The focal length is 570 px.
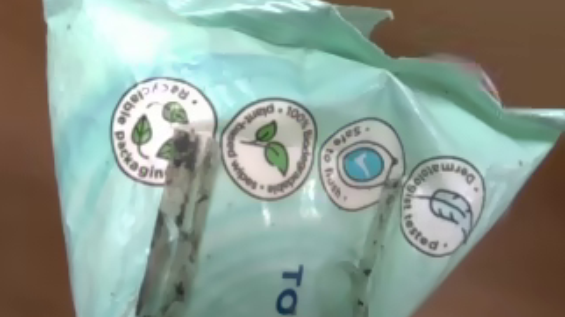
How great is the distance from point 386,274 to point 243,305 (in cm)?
2.1

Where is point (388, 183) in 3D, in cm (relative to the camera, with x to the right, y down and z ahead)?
(1.4, 0.3, 7.9)

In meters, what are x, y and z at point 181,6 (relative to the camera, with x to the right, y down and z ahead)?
(-0.014, -0.021, 0.078)

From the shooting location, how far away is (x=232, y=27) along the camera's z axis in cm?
7.8

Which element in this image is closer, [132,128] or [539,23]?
[132,128]

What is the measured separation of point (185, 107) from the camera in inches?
2.91

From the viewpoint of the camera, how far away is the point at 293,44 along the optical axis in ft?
0.264

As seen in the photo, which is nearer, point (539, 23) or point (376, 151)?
point (376, 151)

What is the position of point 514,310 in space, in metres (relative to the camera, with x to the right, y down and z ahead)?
(0.254, 0.168, 0.638)

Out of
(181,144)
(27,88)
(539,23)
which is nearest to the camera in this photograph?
(181,144)

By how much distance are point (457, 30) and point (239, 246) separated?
0.612 meters

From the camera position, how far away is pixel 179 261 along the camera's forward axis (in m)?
0.075

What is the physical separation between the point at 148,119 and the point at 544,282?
69.8 centimetres

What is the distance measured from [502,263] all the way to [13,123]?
529 mm

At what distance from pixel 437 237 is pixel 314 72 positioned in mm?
28

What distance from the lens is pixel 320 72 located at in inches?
3.06

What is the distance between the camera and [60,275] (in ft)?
1.412

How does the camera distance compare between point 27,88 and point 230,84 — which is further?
point 27,88

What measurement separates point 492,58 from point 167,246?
0.667 m

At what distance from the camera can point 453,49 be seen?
0.665 m

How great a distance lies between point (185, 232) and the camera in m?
0.075

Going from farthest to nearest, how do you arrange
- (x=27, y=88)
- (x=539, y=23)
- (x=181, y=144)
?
(x=539, y=23), (x=27, y=88), (x=181, y=144)

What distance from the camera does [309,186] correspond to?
7.7 centimetres
